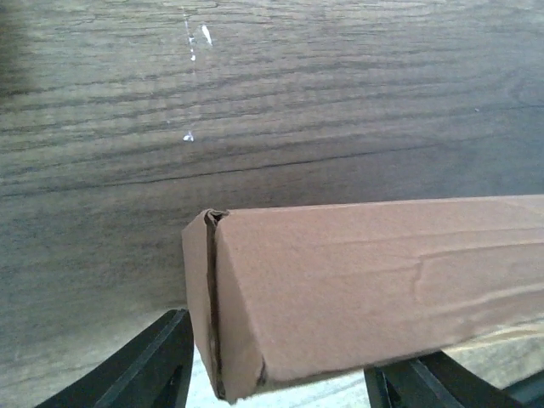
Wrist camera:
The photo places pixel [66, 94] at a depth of 16.8 centimeters.
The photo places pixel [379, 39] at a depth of 23.1 centimeters.
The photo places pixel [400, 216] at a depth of 10.6 centimeters.
